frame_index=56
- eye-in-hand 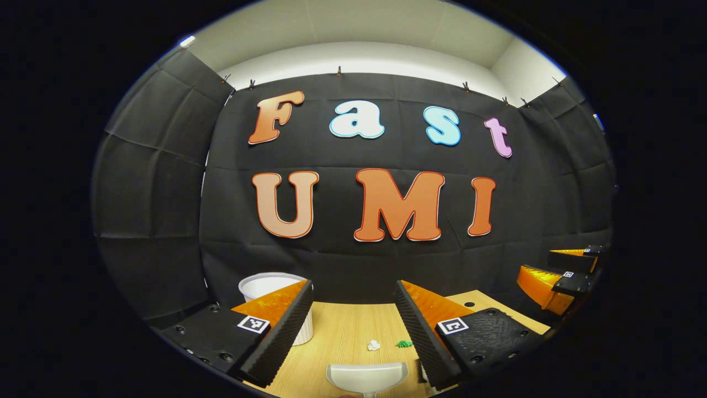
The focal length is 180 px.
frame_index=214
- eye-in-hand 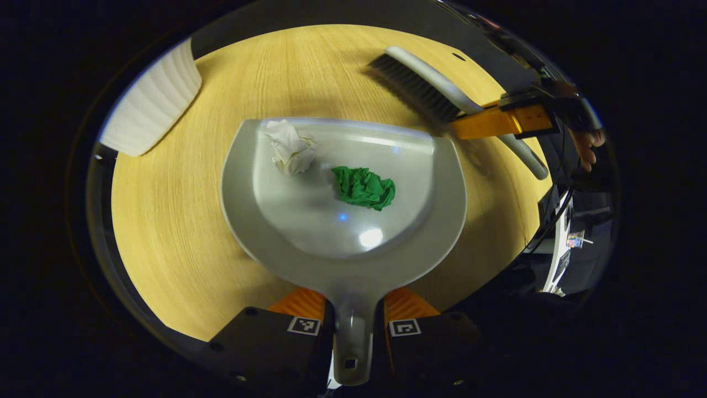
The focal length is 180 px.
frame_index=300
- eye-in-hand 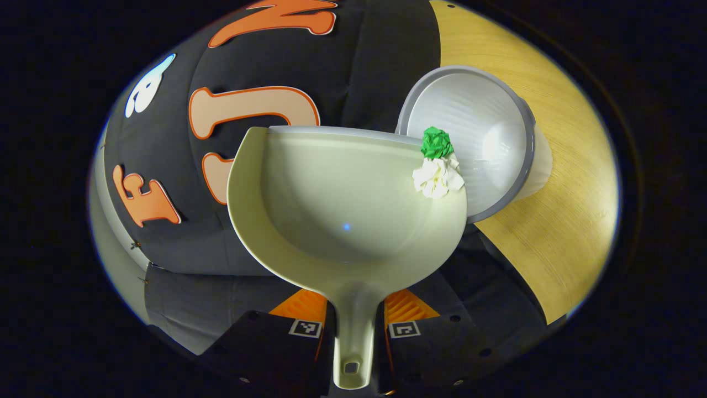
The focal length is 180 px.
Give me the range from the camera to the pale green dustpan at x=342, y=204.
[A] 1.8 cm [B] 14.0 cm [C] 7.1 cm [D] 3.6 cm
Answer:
[B] 14.0 cm
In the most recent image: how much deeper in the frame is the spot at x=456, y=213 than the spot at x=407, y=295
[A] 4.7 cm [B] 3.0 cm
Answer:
[B] 3.0 cm
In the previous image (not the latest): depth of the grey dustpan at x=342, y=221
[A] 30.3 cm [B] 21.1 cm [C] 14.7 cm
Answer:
[C] 14.7 cm
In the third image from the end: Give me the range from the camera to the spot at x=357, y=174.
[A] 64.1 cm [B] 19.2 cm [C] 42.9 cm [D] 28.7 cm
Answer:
[A] 64.1 cm
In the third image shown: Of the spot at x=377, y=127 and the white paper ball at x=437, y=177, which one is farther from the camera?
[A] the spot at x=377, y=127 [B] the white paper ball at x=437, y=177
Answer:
[A] the spot at x=377, y=127
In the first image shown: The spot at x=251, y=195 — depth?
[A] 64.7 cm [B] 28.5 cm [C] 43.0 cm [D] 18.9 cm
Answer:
[A] 64.7 cm
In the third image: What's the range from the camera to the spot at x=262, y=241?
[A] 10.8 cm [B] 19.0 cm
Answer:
[A] 10.8 cm
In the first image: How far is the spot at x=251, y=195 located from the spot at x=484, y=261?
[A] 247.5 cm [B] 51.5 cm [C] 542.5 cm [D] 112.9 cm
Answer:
[D] 112.9 cm
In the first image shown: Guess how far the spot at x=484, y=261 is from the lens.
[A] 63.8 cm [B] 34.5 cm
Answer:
[A] 63.8 cm
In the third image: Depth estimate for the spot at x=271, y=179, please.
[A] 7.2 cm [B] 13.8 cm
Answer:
[B] 13.8 cm
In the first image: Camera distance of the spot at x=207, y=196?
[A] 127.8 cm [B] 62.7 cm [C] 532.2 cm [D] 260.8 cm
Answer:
[B] 62.7 cm
